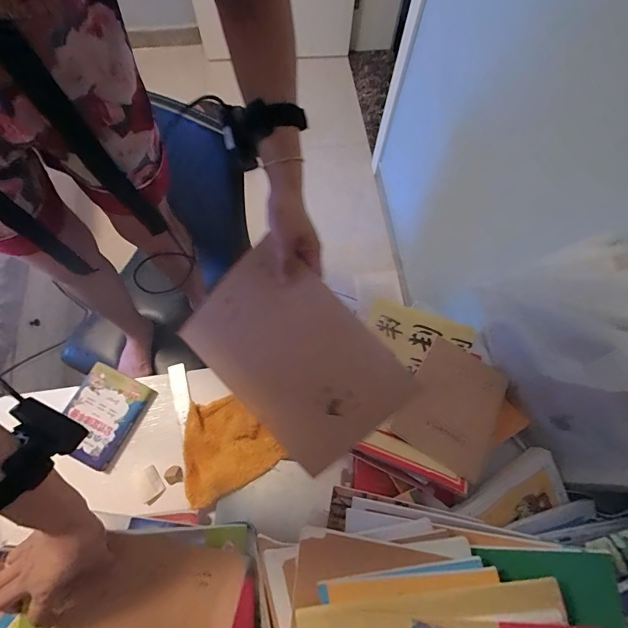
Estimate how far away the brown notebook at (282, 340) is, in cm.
43.8
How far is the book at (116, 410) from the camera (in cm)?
60.9
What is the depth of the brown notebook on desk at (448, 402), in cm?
59.5
